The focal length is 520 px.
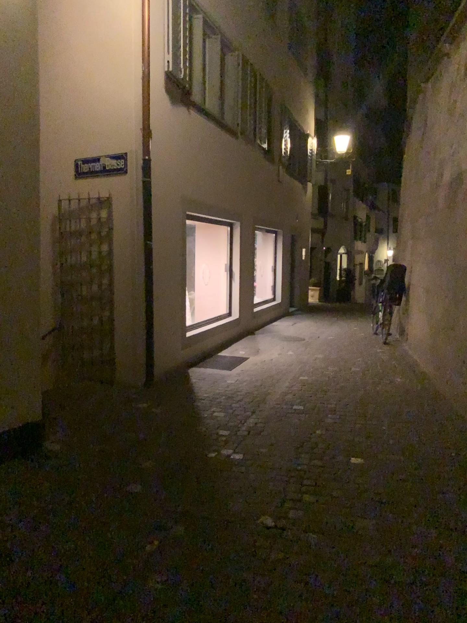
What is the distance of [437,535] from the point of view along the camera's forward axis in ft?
9.28

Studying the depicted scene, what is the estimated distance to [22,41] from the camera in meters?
3.59

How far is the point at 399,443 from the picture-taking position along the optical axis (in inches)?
160

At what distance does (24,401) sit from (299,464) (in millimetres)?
2097

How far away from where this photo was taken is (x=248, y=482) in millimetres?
3525

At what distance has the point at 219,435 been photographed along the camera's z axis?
4.35m

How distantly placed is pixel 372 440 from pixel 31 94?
3.65 meters

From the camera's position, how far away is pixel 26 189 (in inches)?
146

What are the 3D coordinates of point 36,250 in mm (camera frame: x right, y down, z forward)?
(-1502, -413, 3975)

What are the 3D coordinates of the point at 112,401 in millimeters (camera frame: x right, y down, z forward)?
(-1135, 911, 4883)

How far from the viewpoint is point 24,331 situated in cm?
383

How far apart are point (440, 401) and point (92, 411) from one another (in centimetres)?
327

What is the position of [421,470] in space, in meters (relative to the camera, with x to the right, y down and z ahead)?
(1.32, 1.15, 3.63)

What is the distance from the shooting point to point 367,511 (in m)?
3.09

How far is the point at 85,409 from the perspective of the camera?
4.67m

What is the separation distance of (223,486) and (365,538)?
39.7 inches
